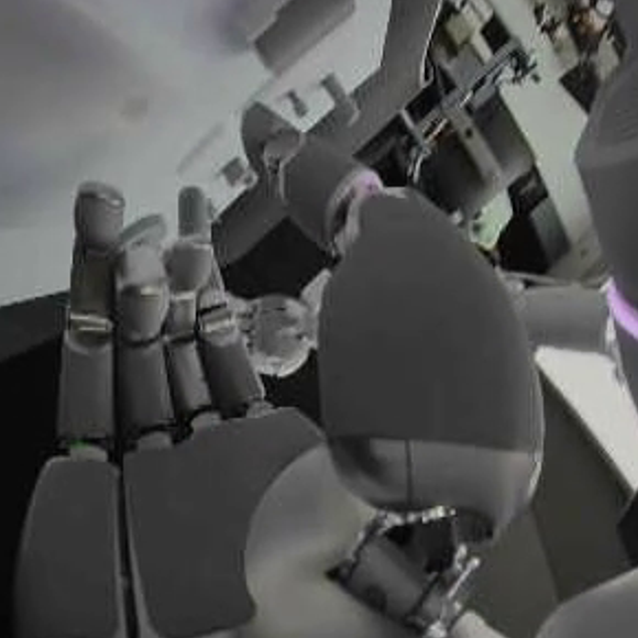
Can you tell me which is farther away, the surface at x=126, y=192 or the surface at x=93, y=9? The surface at x=126, y=192 is further away.
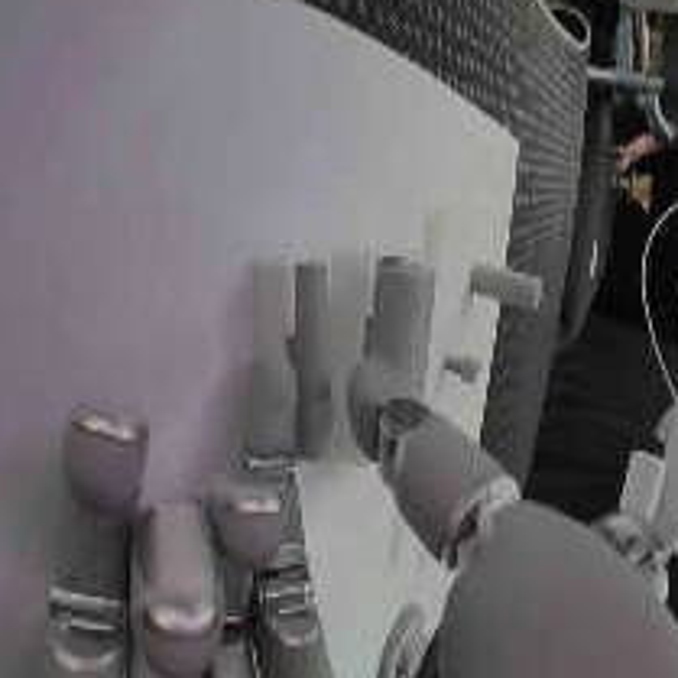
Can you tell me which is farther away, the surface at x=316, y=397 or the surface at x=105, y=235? The surface at x=316, y=397 is further away.
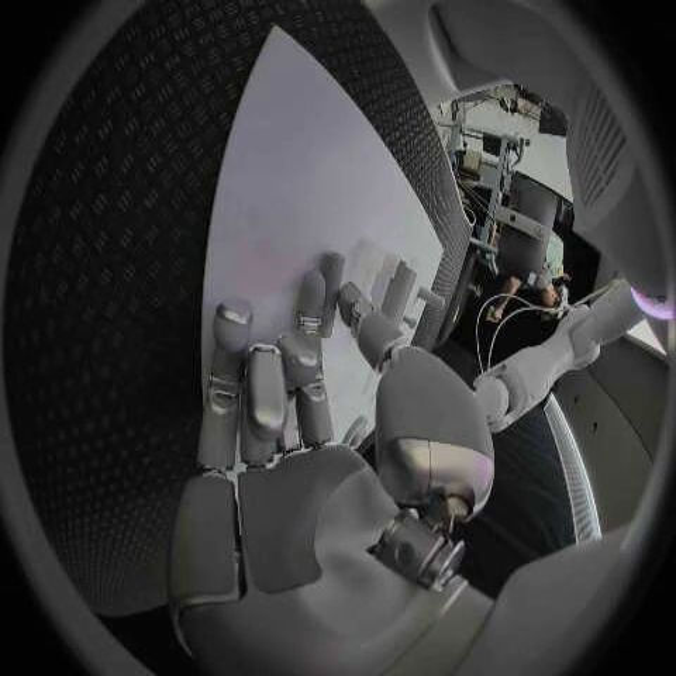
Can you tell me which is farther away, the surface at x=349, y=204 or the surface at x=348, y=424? The surface at x=348, y=424 is further away.
